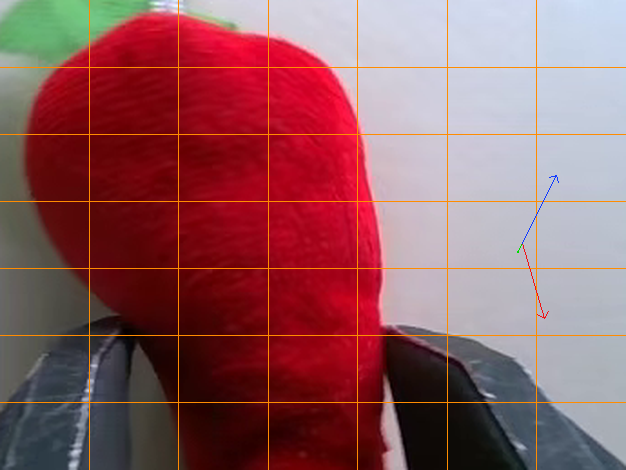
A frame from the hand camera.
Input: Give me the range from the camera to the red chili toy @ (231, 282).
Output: Around 85 mm
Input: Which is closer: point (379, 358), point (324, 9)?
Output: Point (379, 358)
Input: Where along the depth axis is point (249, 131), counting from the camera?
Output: Around 89 mm
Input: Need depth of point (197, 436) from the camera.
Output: Around 89 mm
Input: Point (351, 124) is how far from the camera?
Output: Around 99 mm
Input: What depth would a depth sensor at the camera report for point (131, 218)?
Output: Around 86 mm
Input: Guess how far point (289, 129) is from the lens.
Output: Around 91 mm
